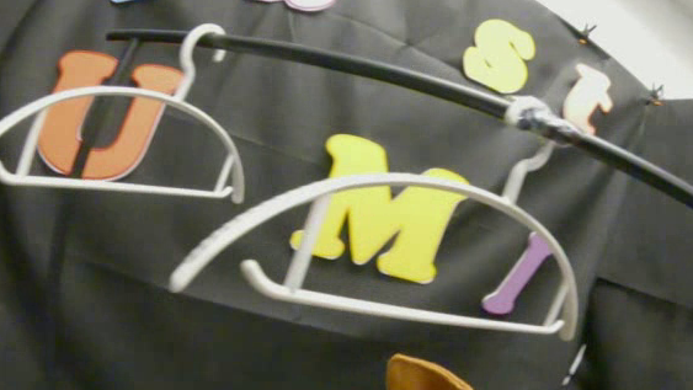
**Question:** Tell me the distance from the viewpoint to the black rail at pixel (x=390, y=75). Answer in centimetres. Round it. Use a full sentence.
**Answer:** The camera sees the black rail at pixel (x=390, y=75) at a depth of 27 cm.

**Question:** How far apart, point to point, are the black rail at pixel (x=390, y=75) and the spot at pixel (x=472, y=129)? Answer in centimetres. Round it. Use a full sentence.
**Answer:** A string stretched from the black rail at pixel (x=390, y=75) to the spot at pixel (x=472, y=129) would measure 60 cm.

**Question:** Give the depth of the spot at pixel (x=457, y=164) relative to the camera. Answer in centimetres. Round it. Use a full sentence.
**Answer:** The camera sees the spot at pixel (x=457, y=164) at a depth of 82 cm.

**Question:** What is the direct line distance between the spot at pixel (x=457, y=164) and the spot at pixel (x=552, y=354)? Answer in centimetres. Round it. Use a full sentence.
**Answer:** The distance of the spot at pixel (x=457, y=164) from the spot at pixel (x=552, y=354) is about 64 cm.

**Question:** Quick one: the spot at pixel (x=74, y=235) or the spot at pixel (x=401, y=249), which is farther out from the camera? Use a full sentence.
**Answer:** In this photo, of the spot at pixel (x=401, y=249) and the spot at pixel (x=74, y=235), the more distant one is the spot at pixel (x=401, y=249).

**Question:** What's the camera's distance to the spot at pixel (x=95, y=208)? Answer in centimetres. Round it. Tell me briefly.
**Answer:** The spot at pixel (x=95, y=208) sits 65 cm from the camera.

